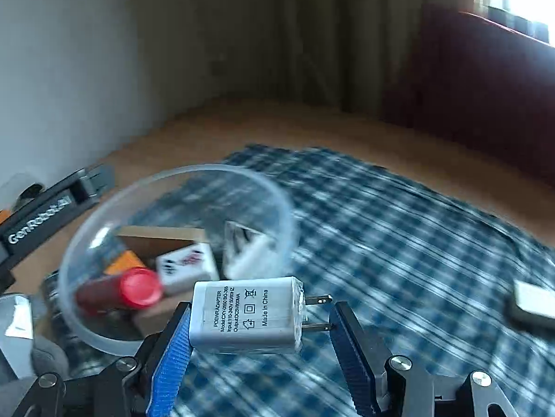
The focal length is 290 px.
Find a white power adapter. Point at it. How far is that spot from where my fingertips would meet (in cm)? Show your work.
Where the fingertips would meet: pixel (268, 312), depth ≈ 12.9 cm
White power adapter: pixel (244, 316), depth ≈ 10.6 cm
Forward = object depth − fingertip depth = 10.6 − 12.9 = -2.3 cm
Right of the fingertips ≈ -0.9 cm
Down from the fingertips ≈ -0.5 cm
Total distance = √(forward² + right² + down²) = √((-2.3)² + (-0.9)² + (-0.5)²) = 2.5 cm
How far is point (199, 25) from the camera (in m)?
0.521
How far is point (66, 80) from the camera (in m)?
0.394
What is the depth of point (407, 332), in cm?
18.0
